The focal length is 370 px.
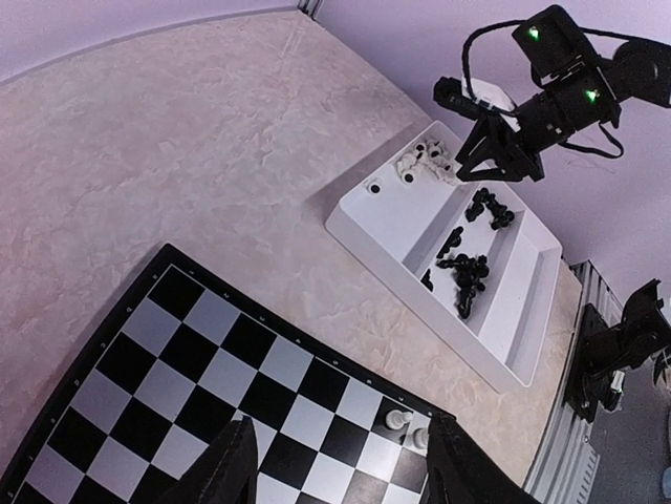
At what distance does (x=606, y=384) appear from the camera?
43.1cm

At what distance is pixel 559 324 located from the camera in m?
0.453

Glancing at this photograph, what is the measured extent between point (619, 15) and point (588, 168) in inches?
10.25

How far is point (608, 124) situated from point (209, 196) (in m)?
0.576

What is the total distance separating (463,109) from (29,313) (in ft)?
1.400

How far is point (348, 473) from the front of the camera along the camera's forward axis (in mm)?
234

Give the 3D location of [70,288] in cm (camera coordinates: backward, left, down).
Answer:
(-22.7, 19.9, 2.7)

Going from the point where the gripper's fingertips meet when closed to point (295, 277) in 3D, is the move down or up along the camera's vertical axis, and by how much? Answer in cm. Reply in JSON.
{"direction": "up", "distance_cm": 2.9}

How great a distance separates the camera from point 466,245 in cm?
43.0

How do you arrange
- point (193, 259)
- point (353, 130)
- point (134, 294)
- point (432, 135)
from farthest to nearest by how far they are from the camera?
1. point (432, 135)
2. point (353, 130)
3. point (193, 259)
4. point (134, 294)

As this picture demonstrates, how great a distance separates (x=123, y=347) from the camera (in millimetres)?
214

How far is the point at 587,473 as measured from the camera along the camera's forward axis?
340 millimetres

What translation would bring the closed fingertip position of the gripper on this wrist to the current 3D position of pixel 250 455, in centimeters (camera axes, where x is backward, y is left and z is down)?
(0.2, 2.6, 0.7)

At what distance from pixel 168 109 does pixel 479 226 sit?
40.2 cm

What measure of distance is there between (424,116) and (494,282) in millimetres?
305

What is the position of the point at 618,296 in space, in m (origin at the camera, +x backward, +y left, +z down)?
(-0.582, -0.555, 0.086)

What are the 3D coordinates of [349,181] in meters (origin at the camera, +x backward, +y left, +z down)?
(-0.404, -0.014, -0.079)

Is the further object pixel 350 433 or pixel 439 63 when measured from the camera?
pixel 439 63

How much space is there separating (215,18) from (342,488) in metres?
0.631

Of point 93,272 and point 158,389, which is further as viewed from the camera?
point 93,272

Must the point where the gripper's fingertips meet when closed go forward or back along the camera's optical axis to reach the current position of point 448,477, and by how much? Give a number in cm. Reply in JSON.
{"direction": "back", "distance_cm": 1.9}

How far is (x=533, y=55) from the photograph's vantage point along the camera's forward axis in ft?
0.984

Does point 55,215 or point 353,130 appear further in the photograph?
point 353,130

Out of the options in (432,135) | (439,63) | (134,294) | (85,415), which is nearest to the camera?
(85,415)

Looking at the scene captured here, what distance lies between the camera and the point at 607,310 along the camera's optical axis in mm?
539

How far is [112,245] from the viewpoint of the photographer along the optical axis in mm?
258

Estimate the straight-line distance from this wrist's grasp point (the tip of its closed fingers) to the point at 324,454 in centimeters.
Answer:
16.8
